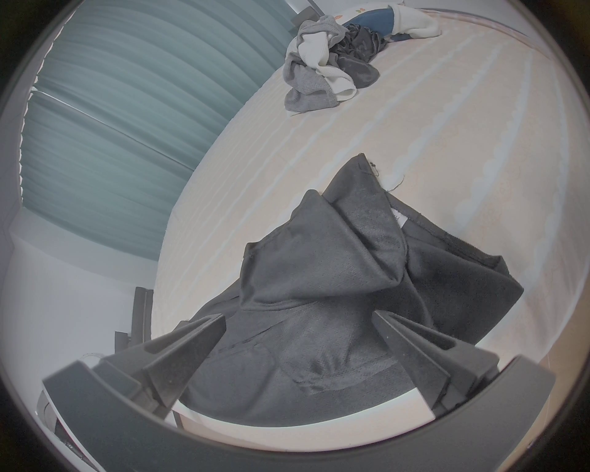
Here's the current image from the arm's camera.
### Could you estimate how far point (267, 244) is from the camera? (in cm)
21.4 cm

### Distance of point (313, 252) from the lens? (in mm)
158 mm

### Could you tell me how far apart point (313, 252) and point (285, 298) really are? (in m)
0.056 m

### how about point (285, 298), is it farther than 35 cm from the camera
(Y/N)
N

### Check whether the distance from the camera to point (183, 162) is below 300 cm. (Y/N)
Y

